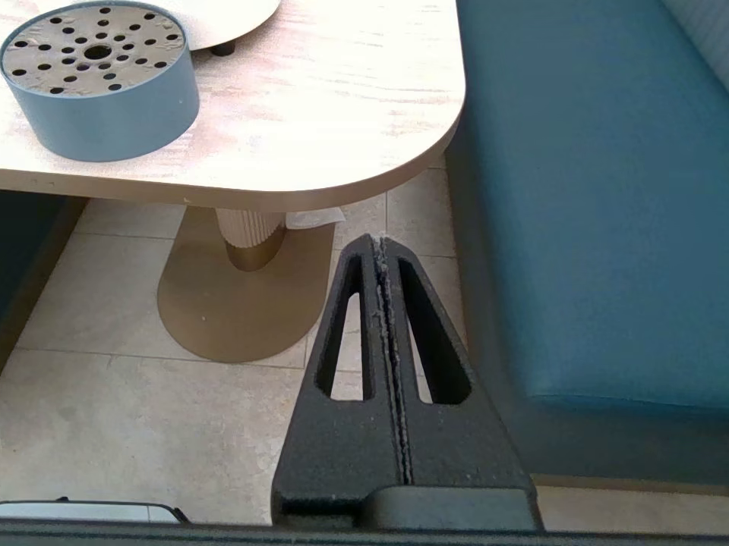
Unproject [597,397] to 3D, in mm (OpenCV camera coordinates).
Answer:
(271, 147, 589)

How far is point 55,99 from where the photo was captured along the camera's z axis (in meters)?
0.273

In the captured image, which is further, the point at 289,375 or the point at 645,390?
the point at 289,375

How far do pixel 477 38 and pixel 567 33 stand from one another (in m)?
0.199

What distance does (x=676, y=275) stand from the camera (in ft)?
2.258

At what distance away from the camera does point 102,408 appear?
0.921 metres

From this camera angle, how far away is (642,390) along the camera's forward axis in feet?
1.949

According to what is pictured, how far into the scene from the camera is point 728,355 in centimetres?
62.6

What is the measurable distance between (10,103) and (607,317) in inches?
26.32

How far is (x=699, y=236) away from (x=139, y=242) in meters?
1.122

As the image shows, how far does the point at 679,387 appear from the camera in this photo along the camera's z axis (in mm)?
599

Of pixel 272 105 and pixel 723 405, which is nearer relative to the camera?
pixel 272 105

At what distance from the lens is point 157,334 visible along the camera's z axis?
1.024m

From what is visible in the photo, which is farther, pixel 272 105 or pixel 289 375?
pixel 289 375

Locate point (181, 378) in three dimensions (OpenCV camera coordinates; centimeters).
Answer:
(-37.6, 21.5, 97.2)

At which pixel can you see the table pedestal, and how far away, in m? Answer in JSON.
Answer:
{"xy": [245, 288], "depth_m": 1.102}

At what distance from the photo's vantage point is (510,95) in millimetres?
913

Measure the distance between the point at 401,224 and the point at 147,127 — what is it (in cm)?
101.8
